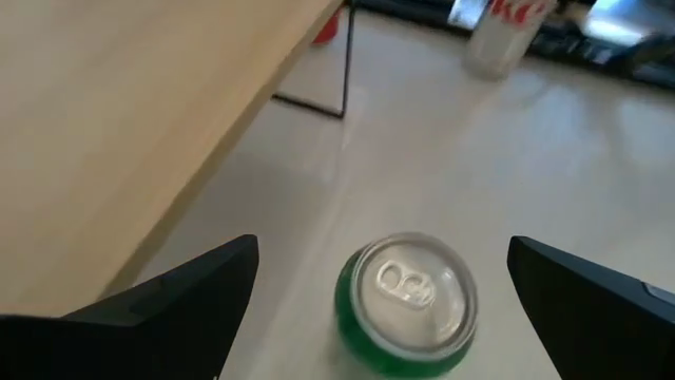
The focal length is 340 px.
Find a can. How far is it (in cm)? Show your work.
Position in the image: (406, 296)
Edges: (334, 305), (477, 305)
Span in pixels = 477 - 334 = 143 px
Actual span: about 6.2 cm
Depth = focal length * actual span / span in pixels = 340 * 6.2 / 143 = 14.7 cm
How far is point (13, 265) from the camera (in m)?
0.122
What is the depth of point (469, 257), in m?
0.293
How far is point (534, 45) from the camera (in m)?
0.456
